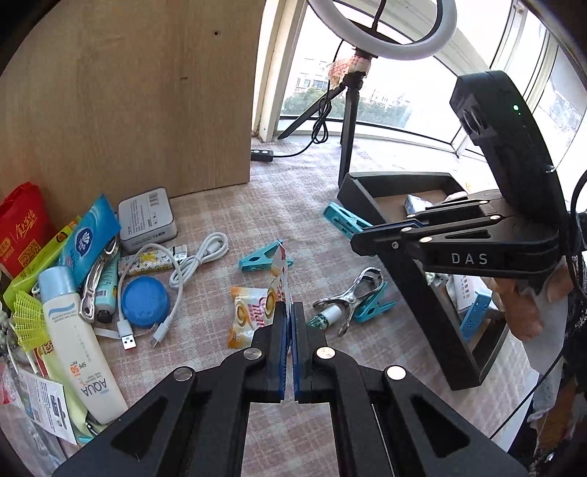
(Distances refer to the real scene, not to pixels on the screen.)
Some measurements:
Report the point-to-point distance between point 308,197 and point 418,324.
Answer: 8.9 inches
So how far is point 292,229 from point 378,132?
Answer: 17.7 inches
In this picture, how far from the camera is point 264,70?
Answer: 10.8 inches
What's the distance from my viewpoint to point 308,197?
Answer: 12.3 inches
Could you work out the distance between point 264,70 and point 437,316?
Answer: 16.5 inches
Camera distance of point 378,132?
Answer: 20.3 inches
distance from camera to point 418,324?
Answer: 9.0 inches
